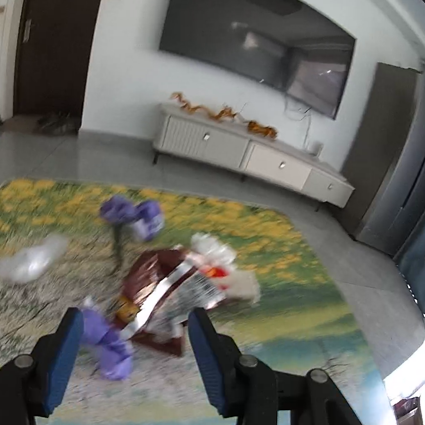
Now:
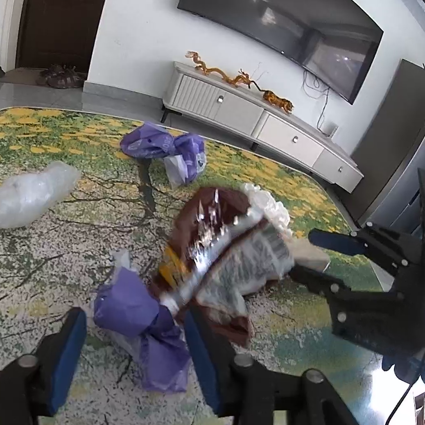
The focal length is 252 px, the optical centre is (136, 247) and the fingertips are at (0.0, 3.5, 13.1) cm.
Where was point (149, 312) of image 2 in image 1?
[102, 331]
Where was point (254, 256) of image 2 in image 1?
[186, 296]
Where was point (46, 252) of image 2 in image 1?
[48, 297]
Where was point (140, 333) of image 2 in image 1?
[100, 343]
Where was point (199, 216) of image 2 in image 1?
[143, 273]
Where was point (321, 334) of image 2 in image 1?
[261, 346]
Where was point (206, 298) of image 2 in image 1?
[152, 327]
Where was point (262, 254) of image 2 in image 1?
[192, 294]
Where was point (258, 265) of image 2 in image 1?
[190, 301]
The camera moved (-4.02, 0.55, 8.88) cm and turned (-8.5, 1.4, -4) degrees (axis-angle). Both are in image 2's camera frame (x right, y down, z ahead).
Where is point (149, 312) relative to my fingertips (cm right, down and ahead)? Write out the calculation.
In image 1: (102, 331)
Lens distortion: small
Corrected for the turn = (102, 331) rotated by (8.5, -1.4, 4) degrees = (93, 289)
Disparity in x = 93 - 149 = -56 px
Pixels from centre = 93 - 136 = -43 px
Depth = (focal length × move right - pixels from centre × move ahead) / disparity = (252 × (-4.02) - (-43) × 8.88) / (-56) = (-1013.04 - (-381.84)) / (-56) = -631.2 / (-56) = 11.3 cm
Right of the camera = (x - centre x) × depth / focal length = (149 - 136) × 11.3 / 252 = 0.6 cm
Down from the camera = (y - centre y) × depth / focal length = (312 - 247) × 11.3 / 252 = 2.9 cm
Offset = (right, down, depth) - fingertips = (0.6, 2.9, 11.3) - (0.0, 3.5, 13.1) = (0.6, -0.6, -1.8) cm
Between the fingers? yes
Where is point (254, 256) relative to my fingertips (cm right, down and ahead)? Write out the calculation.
In image 1: (186, 296)
Lens distortion: too large to triangulate
Depth ≈ 16.1 cm
Right of the camera ≈ 8.2 cm
Down from the camera ≈ 0.6 cm
Offset = (right, down, depth) - fingertips = (8.2, 0.6, 16.1) - (0.0, 3.5, 13.1) = (8.2, -2.9, 3.0) cm
Between the fingers? no
